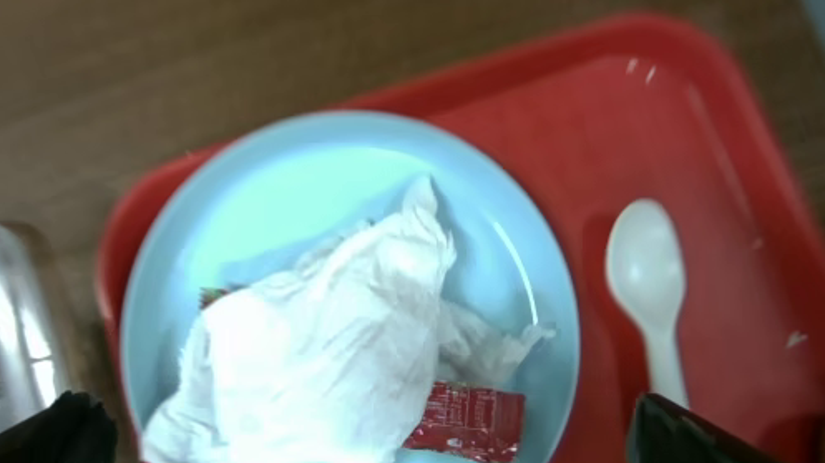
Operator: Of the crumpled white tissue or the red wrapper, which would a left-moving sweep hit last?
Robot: the crumpled white tissue
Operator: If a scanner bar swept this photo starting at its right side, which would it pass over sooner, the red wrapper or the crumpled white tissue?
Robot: the red wrapper
